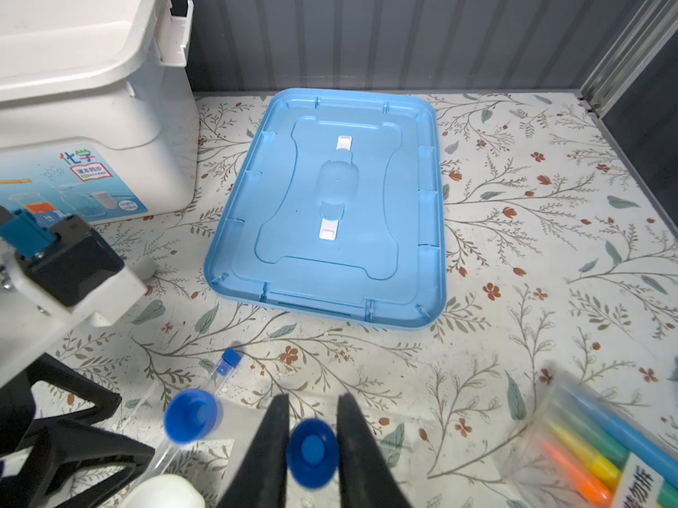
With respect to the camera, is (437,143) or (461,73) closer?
(437,143)

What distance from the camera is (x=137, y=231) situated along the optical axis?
1.054 ft

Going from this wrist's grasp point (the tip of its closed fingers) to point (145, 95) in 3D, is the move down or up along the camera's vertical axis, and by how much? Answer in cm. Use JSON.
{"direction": "up", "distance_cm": 17.4}

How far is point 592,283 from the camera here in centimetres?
31.0

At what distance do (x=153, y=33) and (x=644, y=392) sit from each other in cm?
49.7

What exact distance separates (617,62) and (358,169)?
437 millimetres

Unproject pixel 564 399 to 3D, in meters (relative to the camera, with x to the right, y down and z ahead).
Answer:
(0.175, 0.107, 0.243)

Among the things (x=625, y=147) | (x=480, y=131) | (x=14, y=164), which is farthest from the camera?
(x=625, y=147)

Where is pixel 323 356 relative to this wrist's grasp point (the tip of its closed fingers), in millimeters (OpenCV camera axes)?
(-6, 40, 169)

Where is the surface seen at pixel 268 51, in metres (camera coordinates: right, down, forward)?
(-0.115, -0.309, 0.447)

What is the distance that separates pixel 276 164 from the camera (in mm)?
373

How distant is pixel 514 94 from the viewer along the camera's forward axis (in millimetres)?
468

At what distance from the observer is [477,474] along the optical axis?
0.228 meters

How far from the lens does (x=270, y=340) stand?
269mm

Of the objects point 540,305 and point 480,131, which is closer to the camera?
point 540,305

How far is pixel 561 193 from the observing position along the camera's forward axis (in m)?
0.368

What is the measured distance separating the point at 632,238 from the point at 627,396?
0.168 metres

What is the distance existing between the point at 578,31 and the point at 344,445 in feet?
2.022

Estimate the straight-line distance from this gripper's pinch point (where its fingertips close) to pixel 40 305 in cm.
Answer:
12.4

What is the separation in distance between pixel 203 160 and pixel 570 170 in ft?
1.586

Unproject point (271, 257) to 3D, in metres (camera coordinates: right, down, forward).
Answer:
(-0.075, 0.003, 0.307)

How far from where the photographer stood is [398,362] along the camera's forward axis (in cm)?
26.4

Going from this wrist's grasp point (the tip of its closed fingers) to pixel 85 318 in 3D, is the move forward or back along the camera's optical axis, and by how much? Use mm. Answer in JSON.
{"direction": "forward", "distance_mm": 38}

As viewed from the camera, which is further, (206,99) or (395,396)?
(206,99)

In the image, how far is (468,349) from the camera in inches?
10.74

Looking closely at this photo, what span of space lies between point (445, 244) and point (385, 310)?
9.2cm

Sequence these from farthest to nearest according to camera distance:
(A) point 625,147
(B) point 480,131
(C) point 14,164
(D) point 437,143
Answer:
(A) point 625,147
(B) point 480,131
(D) point 437,143
(C) point 14,164
